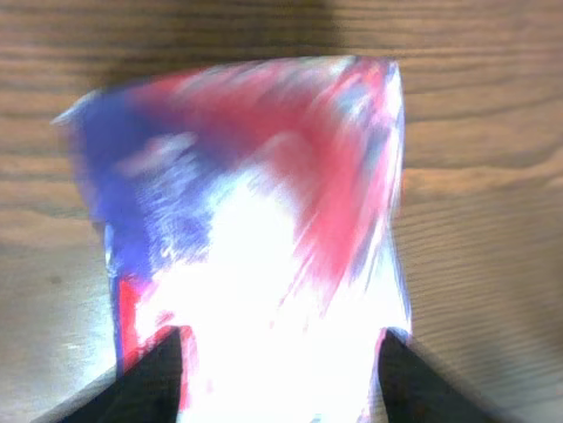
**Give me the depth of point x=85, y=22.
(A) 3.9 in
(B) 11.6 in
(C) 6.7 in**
C

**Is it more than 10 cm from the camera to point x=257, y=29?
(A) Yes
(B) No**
A

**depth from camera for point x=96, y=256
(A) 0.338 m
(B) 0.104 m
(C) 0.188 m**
C

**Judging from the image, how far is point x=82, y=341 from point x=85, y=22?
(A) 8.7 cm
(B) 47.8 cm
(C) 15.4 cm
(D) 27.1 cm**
C

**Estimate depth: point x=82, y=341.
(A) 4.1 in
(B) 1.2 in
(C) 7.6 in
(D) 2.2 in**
C

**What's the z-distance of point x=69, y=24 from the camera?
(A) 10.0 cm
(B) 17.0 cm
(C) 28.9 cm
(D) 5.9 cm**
B

